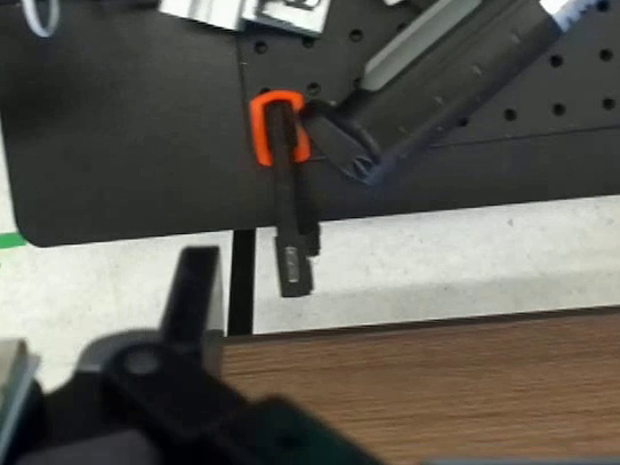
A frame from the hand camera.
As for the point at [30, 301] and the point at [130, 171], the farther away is the point at [30, 301].
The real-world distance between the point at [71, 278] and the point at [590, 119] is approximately 994 mm.
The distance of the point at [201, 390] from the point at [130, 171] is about 379 mm.
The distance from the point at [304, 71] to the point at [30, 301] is 974 mm.
